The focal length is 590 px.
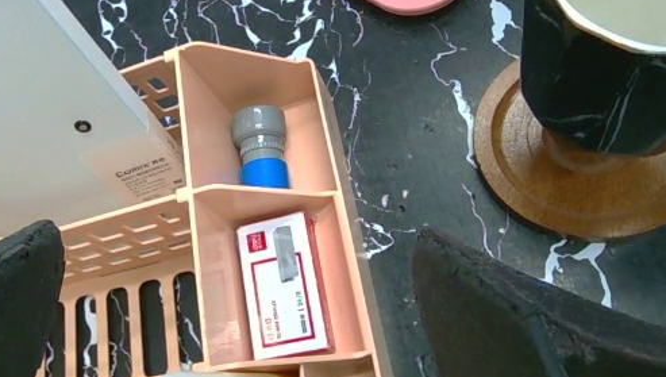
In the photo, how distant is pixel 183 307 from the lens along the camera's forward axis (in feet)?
1.120

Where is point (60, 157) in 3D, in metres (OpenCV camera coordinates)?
(-0.135, -0.015, 0.272)

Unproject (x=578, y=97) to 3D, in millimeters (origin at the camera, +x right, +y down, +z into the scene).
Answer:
(81, -31, 208)

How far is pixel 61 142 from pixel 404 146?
0.615 feet

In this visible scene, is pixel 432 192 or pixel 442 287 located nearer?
pixel 442 287

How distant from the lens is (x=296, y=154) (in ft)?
1.155

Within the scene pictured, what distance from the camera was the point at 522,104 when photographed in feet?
1.071

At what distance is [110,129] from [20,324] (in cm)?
16.6

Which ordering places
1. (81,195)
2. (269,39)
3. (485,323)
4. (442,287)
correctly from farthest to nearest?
(269,39), (81,195), (442,287), (485,323)

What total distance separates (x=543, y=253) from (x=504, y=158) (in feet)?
0.168

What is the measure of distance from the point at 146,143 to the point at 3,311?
0.592 ft

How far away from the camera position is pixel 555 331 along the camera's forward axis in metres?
0.089

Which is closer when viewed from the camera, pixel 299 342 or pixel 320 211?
pixel 299 342

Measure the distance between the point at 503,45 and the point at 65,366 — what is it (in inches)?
12.81

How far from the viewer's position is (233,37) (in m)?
0.399

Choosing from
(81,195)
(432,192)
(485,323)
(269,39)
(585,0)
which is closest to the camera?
(485,323)

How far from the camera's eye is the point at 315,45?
1.248ft

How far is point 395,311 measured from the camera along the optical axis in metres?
0.316

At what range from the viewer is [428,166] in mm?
337

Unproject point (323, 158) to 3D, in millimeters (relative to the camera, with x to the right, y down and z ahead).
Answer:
(-7, -18, 346)

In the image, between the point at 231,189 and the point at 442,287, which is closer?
the point at 442,287

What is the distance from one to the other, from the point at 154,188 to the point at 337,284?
0.353 feet

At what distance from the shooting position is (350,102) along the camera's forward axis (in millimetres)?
361
